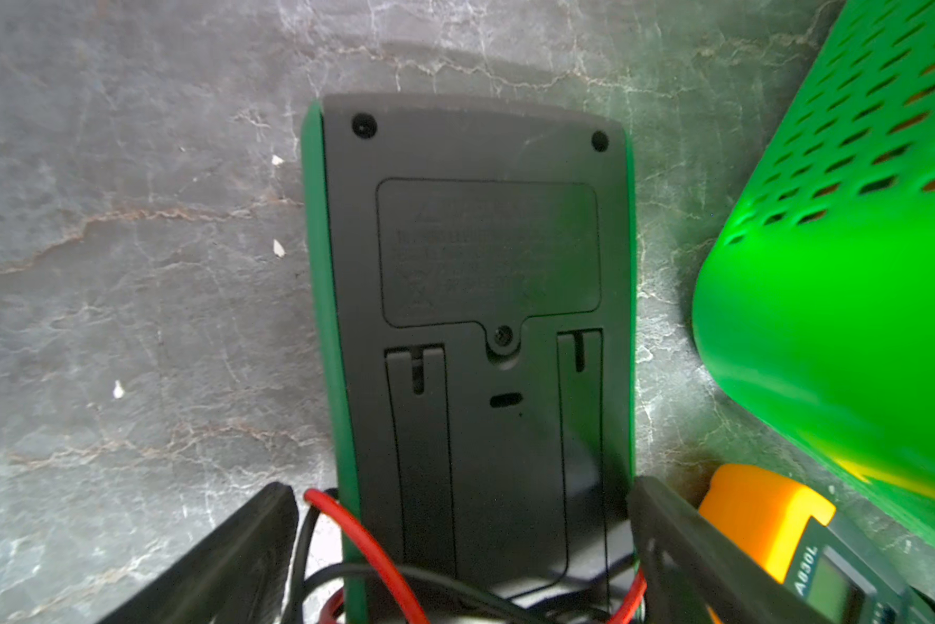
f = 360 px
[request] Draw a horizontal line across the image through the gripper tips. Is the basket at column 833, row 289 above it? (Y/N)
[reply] Y.
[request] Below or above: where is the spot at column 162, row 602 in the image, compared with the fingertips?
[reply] Below.
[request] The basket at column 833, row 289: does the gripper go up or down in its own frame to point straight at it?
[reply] Up.
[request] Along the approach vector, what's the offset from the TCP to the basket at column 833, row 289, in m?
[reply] 0.006 meters.
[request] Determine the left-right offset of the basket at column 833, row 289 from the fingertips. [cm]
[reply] Right by 7.9 centimeters.
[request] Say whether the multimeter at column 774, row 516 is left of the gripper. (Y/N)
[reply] N.
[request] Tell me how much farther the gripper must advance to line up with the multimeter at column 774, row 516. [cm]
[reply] 0.8 centimeters.
